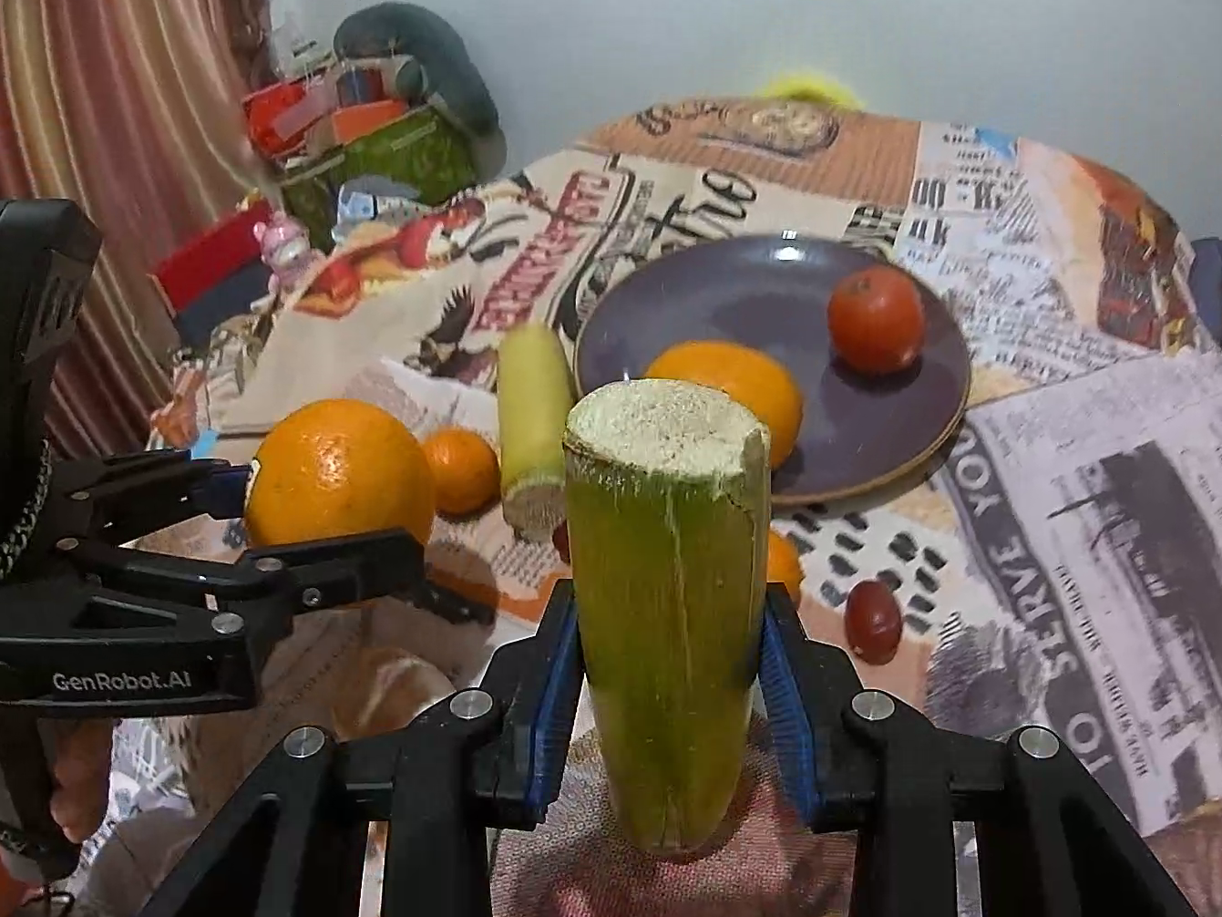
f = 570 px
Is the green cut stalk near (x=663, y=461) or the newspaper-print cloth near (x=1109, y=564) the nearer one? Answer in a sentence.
Between the green cut stalk near (x=663, y=461) and the newspaper-print cloth near (x=1109, y=564), the lens is nearest to the green cut stalk.
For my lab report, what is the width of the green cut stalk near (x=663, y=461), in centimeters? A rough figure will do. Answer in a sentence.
The green cut stalk near (x=663, y=461) has a width of 3 cm.
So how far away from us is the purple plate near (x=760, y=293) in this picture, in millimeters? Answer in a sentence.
The purple plate near (x=760, y=293) sits 304 mm from the camera.
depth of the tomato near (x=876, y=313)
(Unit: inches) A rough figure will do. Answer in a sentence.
The tomato near (x=876, y=313) appears at a camera distance of 9 in.
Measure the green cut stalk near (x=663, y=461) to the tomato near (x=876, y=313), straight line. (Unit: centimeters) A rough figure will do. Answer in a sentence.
Going straight from the green cut stalk near (x=663, y=461) to the tomato near (x=876, y=313) covers 18 cm.
